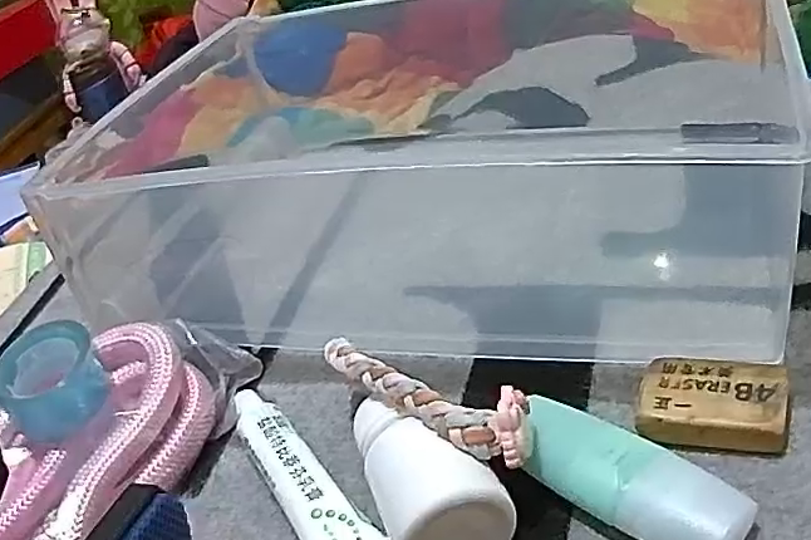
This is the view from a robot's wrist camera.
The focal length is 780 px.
Q1. What distance is there between the tan rectangular eraser @ (714, 407) and the white plastic bottle @ (432, 495) in inches? Round it.
A1. 3 inches

Q2. Along the viewing direction, how far away is the mint-green tube in inches? Round it.
A2. 7 inches

Q3. Which is farther out, the tan rectangular eraser or the white plastic bottle?
A3. the tan rectangular eraser

